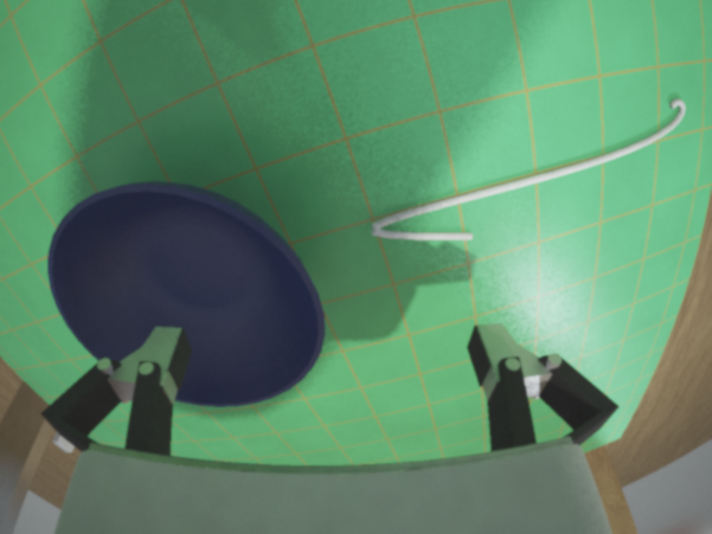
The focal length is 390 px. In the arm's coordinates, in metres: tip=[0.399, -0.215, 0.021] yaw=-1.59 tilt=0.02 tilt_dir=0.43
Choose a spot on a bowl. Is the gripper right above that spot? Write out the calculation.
Bowl: pixel (190, 285)
Where the gripper would land: (329, 219)
Offset right in the picture ≈ -0.077 m
Offset up in the picture ≈ -0.039 m
Picture right, in the arm's axes = (cos(yaw), sin(yaw)) = (cos(-1.59), sin(-1.59)) = (-0.019, -1.000)
Picture up, in the arm's axes = (-sin(yaw), cos(yaw)) = (1.000, -0.019)
Move = offset right × picture right + offset up × picture up = -0.077 × (-0.019, -1.000) + (-0.039) × (1.000, -0.019) = (-0.038, 0.078) m
Goal = tip + move = (0.399, -0.215) + (-0.038, 0.078) = (0.361, -0.137) m
Length of the move = √((-0.038)² + 0.078²) = 0.087 m
Lined up (within 0.02 m)? 0.087 ≥ 0.02, so no
